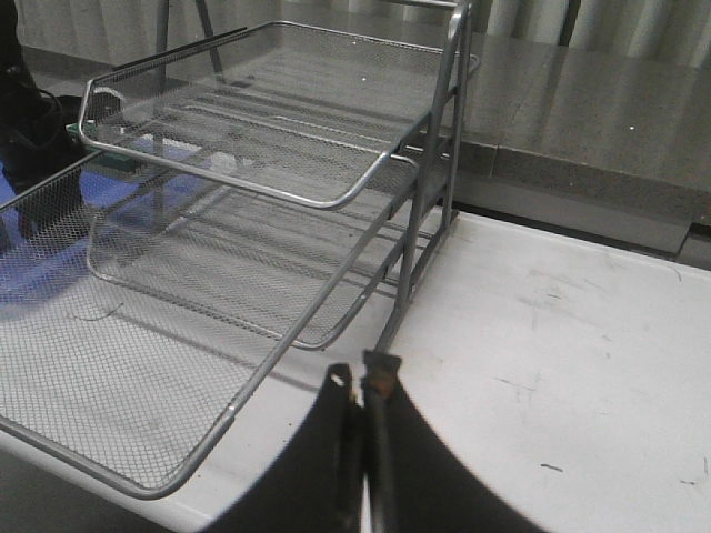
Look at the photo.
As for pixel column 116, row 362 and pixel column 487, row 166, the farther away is pixel column 487, row 166.
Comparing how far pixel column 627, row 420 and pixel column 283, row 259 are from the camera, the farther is pixel column 283, row 259.
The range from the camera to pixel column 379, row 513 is 6.7 centimetres.
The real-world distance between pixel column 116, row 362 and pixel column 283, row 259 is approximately 18.1 centimetres.
